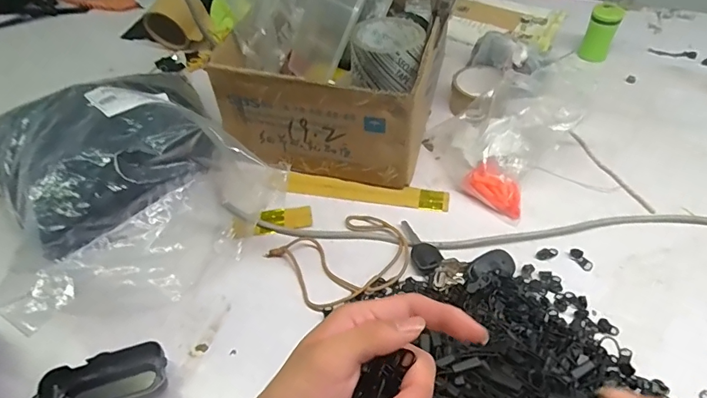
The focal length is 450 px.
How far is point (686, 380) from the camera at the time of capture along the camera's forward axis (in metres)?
0.42

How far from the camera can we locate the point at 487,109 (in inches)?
24.11

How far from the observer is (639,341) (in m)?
0.44

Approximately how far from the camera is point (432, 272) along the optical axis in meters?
0.49

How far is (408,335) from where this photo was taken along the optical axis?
236 millimetres

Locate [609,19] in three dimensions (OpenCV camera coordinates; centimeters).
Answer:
(41.5, -29.2, 73.4)

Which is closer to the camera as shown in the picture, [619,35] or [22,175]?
[22,175]

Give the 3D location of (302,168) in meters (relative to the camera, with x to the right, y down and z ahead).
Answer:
(-0.068, -0.041, 0.606)

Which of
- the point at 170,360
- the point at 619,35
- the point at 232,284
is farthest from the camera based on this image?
the point at 619,35

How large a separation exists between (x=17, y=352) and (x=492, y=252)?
19.65 inches

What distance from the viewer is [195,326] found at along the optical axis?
0.47 m

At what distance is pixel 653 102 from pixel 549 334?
0.48m

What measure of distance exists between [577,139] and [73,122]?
2.103 feet

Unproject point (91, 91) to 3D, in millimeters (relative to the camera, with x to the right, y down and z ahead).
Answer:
(-315, -129, 543)

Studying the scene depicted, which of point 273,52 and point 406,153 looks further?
point 273,52

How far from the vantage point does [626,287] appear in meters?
0.48

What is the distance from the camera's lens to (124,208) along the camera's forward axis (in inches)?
17.12

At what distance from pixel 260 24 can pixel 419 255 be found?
351 mm

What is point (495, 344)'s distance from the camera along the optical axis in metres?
0.39

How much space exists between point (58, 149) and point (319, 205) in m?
0.29

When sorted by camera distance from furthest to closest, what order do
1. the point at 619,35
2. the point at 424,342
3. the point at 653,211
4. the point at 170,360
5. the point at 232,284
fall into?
the point at 619,35
the point at 653,211
the point at 232,284
the point at 170,360
the point at 424,342

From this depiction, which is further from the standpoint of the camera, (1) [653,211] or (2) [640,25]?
(2) [640,25]

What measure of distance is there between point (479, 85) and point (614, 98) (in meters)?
0.22
